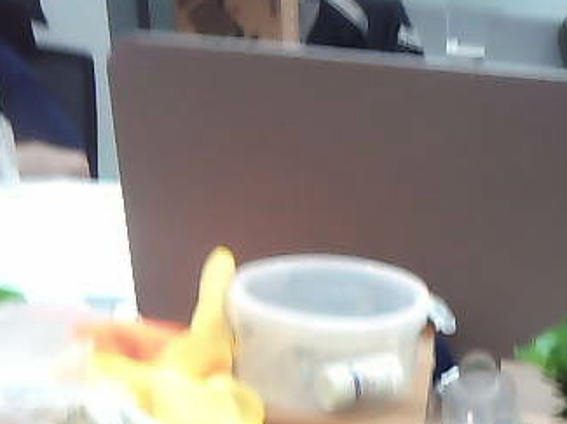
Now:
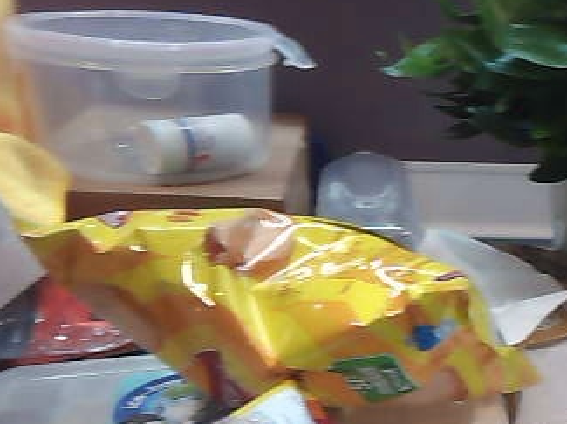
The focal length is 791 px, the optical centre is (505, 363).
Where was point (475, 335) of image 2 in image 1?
out of view
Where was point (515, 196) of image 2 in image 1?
out of view
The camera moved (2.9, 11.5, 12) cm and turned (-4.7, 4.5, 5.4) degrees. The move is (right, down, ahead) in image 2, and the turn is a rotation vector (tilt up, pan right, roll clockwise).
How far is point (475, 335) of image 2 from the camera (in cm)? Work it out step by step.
In image 1: out of view, so can't triangulate
Depth: about 31.1 cm
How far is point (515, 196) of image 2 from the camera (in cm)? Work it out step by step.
In image 1: out of view, so can't triangulate
Depth: about 72.1 cm
